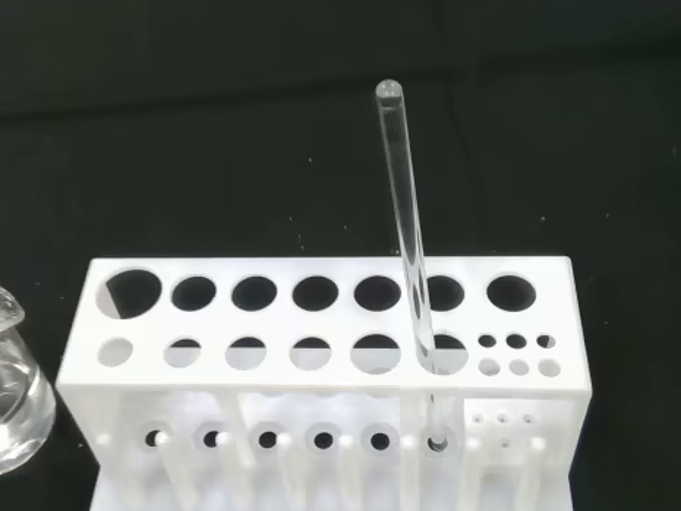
Is there a rack in this image? yes
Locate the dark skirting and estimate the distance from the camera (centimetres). I can't spot any dark skirting.
What distance is the rod at x=409, y=255 from the camera at? Reply in plain English. The distance between the lens and the rod at x=409, y=255 is 31.4 cm.
